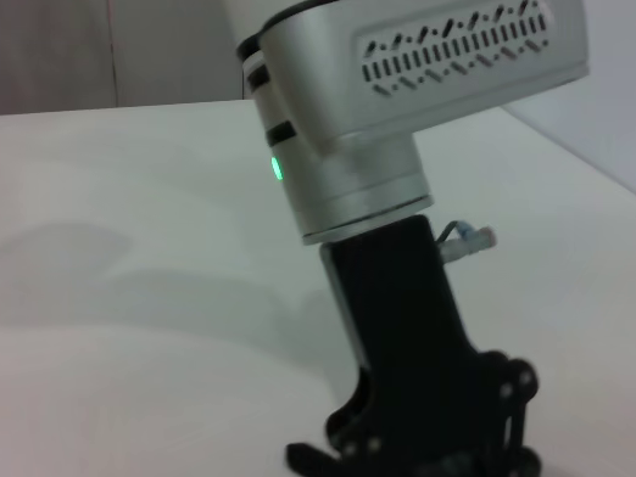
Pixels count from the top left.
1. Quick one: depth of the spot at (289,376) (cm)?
41.5
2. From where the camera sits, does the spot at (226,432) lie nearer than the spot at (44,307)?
yep
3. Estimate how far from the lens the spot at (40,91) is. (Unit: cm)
177.1
